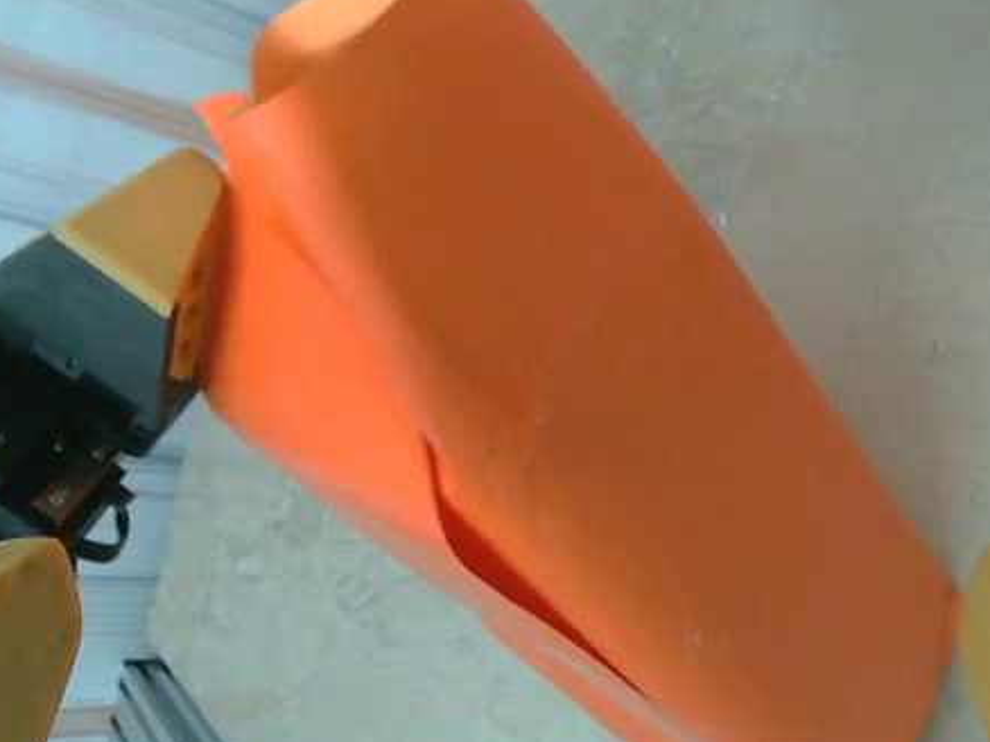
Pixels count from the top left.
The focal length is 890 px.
Give the distance from the end effector fingertips to the orange package.
A) 4.2cm B) 9.1cm C) 2.9cm D) 6.2cm
D)
